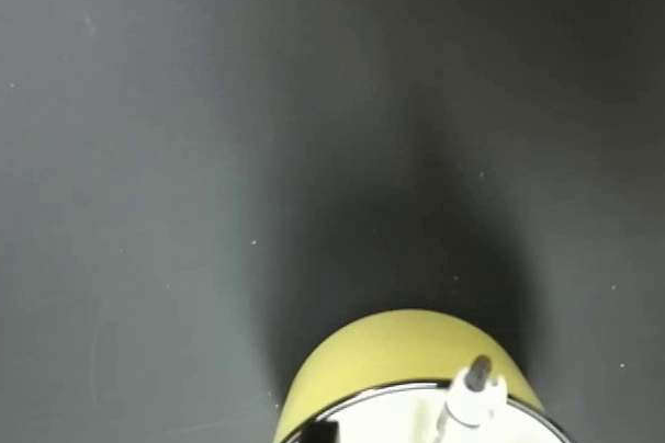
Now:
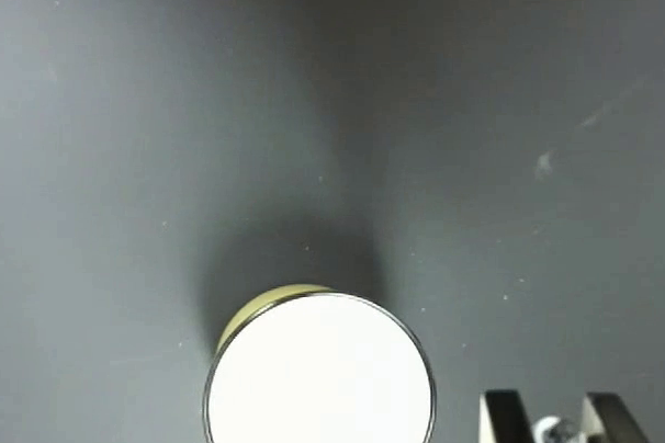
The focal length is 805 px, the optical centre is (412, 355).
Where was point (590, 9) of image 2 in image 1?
out of view
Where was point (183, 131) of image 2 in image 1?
[258, 102]
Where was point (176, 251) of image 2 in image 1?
[250, 280]
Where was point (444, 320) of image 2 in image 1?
[639, 378]
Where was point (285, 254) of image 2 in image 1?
[407, 284]
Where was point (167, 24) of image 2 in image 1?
out of view
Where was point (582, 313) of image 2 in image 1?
out of view
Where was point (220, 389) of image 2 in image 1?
out of view
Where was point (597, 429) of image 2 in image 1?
on the gripper
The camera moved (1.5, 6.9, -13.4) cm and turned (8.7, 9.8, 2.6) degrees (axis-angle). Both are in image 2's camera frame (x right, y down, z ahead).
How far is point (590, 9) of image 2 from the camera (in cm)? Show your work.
In image 1: out of view, so can't triangulate
Depth by eye ≈ 41.6 cm
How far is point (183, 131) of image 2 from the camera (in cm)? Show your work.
In image 1: (258, 102)
Lens distortion: small
Without the rotation = (258, 102) rotated by (-8.7, -9.8, -2.6) degrees = (108, 233)
Shift in y = 233 − 131 = 102 px
Pixels from centre = 233 − 355 = -122 px
Depth = (focal length × move down − pixels from centre × move ahead) / shift = (805 × 6.9 − (-122) × (-13.4)) / 102 = (5554.5 − 1634.8) / 102 = 3919.7 / 102 = 38.4 cm
